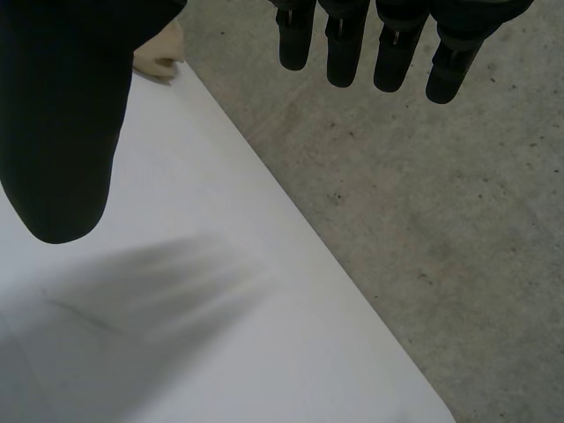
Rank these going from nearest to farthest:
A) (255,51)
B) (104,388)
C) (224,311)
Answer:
(104,388) → (224,311) → (255,51)

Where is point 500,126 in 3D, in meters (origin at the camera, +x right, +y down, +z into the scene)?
(0.359, -0.133, 0.558)

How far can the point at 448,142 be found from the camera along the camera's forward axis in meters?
0.586

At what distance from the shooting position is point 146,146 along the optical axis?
374 mm

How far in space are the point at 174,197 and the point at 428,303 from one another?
1.602ft

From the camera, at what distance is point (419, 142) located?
1.977 ft

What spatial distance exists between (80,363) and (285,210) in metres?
0.464

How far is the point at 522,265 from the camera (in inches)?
21.93

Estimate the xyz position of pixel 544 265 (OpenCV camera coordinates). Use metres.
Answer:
(0.422, 0.091, 0.547)

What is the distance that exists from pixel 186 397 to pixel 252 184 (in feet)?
1.290

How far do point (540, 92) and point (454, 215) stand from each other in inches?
9.00

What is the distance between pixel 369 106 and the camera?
0.629 metres

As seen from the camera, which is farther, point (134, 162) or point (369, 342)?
point (369, 342)

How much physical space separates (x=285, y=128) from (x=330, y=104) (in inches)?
3.87

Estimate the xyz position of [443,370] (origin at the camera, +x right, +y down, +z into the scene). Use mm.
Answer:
(291, 286, 608)

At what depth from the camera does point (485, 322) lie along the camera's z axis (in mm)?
580

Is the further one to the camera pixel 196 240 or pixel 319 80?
pixel 319 80

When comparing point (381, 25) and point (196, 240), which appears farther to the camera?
point (381, 25)

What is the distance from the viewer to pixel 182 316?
0.252 m

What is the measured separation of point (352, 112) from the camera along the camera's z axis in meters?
0.641

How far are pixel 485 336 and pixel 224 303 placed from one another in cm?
50.5

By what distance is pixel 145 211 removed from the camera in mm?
297

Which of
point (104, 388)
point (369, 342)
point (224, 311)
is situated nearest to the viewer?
point (104, 388)
